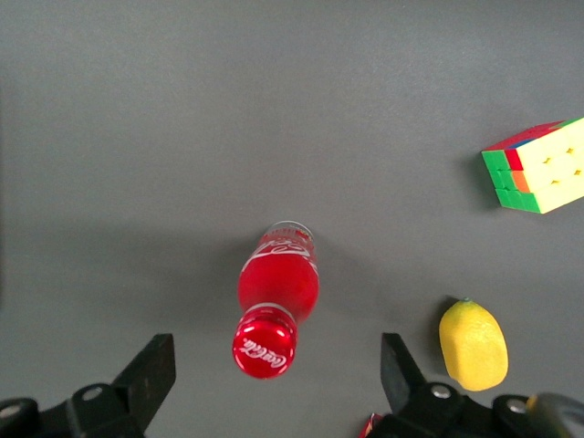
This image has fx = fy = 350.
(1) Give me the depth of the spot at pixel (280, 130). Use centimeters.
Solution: ~32 centimeters
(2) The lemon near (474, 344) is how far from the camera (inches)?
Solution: ~12 inches
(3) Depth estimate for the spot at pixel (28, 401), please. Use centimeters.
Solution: ~10 centimeters
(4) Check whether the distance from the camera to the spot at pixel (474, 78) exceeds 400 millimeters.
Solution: no
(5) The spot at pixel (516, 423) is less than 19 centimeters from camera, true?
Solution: yes
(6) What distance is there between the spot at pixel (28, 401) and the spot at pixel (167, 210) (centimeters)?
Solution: ~25 centimeters
